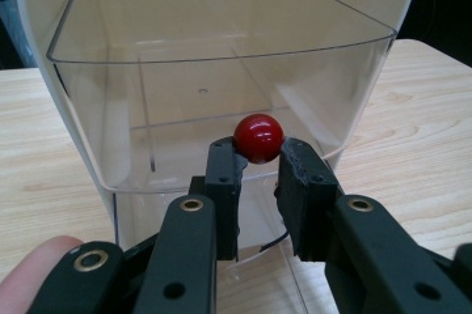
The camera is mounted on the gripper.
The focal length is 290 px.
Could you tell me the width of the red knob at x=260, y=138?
approximately 1.9 cm
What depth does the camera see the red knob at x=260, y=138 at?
approximately 10.3 cm
